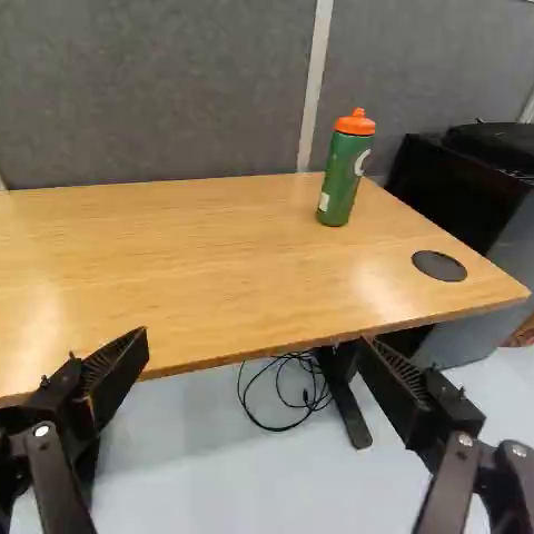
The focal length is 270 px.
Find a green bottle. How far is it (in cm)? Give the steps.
Position in the image: (345, 175)
Edge pixels: (326, 163), (363, 171)
Size in pixels = sqrt((363 - 326)^2 + (171 - 163)^2) = 38 px
Physical size ≈ 7.2 cm
Distance = focal length * physical size / size in pixels = 270 * 7.2 / 38 = 51.2 cm
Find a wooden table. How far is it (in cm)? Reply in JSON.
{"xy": [164, 256], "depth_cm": 49.1}
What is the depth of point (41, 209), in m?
0.610
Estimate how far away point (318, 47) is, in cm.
67.6
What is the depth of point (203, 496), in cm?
76.5
